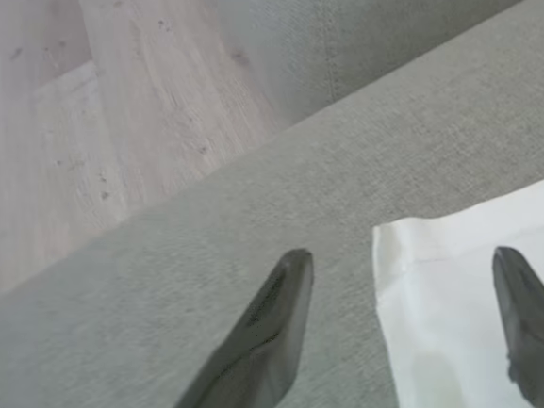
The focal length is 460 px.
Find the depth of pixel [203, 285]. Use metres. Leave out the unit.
0.182

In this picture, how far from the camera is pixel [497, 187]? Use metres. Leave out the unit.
0.149

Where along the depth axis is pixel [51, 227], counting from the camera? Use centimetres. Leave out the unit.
78.5

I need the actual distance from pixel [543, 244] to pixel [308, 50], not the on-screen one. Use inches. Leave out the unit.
10.3

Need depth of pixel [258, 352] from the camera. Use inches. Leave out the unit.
3.2

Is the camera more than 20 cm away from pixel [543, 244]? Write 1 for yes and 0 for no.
0

